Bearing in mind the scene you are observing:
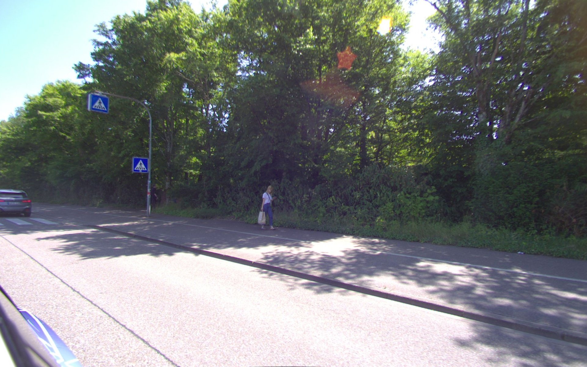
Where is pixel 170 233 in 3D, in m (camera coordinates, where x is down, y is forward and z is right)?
(1.80, 11.05, -4.29)

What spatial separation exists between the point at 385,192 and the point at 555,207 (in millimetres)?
4437

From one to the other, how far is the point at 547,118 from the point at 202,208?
583 inches

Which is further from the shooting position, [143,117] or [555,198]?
[143,117]

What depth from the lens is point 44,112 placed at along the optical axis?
30445 millimetres

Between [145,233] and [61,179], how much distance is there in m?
24.3

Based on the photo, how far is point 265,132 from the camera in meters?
15.0

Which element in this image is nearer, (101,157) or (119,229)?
(119,229)

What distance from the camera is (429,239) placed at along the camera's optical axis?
27.3 feet

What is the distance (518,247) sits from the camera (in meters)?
7.05

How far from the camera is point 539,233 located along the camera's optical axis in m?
7.04

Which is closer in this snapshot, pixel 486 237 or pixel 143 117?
pixel 486 237

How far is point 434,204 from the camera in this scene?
10.3 metres

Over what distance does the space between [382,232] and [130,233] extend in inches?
346

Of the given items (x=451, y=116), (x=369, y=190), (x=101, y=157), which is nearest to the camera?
(x=451, y=116)

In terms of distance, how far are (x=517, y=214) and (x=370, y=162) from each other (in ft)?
20.1

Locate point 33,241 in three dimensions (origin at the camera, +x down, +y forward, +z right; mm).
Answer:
(1783, 9496, -7958)

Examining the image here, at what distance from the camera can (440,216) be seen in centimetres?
1053

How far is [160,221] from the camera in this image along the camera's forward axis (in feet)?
49.8

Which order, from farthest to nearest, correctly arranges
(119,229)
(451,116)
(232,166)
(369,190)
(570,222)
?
(232,166), (119,229), (369,190), (451,116), (570,222)

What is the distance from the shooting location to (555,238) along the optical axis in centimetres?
701

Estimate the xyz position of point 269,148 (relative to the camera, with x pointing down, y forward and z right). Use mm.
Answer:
(-1486, 13908, -900)

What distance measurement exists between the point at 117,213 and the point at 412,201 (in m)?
20.3
